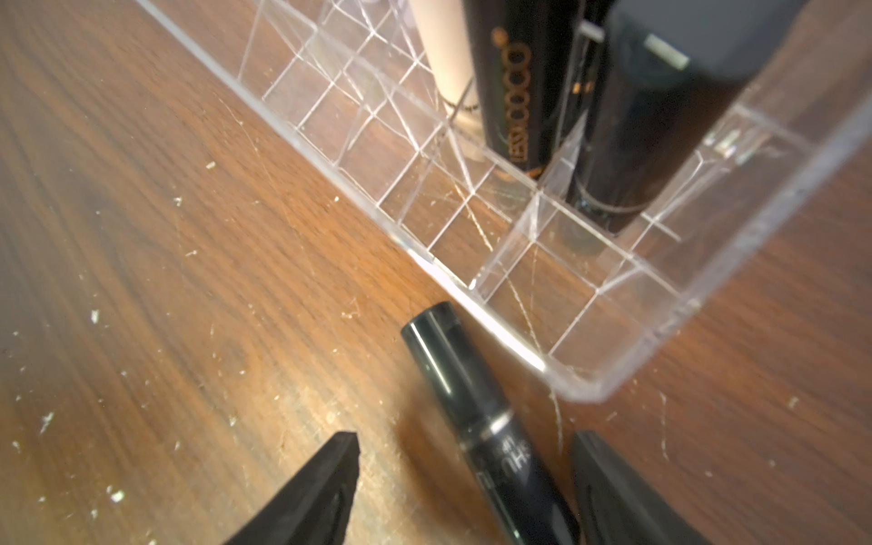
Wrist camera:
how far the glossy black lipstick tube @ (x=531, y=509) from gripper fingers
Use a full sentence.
Distance from the claw tips to the glossy black lipstick tube @ (x=531, y=509) is estimated at 2.7 cm.
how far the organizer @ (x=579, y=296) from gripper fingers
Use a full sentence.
Distance from the claw tips to the organizer @ (x=579, y=296) is estimated at 6.4 cm.
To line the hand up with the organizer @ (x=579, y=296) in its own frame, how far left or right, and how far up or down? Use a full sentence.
To line the gripper up with the organizer @ (x=579, y=296) in its own frame, it should move 4.6 cm to the right and 3.2 cm up.
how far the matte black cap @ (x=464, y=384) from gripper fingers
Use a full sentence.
Distance from the claw tips to the matte black cap @ (x=464, y=384) is estimated at 1.9 cm.
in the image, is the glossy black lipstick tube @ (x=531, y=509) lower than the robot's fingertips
Yes.
